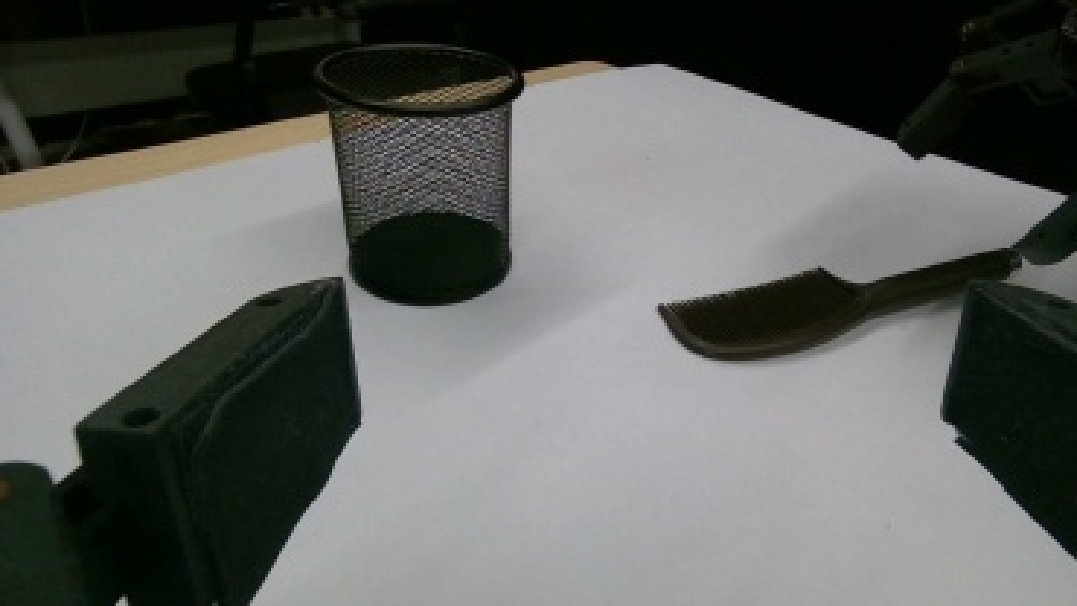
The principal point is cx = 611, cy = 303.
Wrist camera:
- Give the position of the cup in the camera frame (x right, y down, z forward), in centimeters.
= (-7.9, -5.4, 26.5)
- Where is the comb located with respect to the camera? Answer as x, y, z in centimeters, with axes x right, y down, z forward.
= (8.9, 0.4, 32.1)
